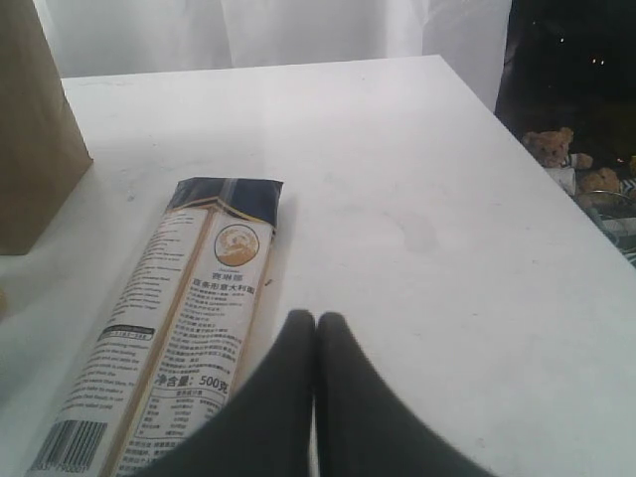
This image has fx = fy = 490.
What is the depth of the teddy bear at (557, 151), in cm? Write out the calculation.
Actual size ≈ 10.3 cm
Edges: (557, 131), (557, 167)
Apparent size = 167 - 131 = 36 px
Distance = focal length * actual size / apparent size = 490 * 10.3 / 36 = 140.2 cm
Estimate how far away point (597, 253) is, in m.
0.35
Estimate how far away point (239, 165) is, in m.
0.47
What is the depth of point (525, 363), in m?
0.28
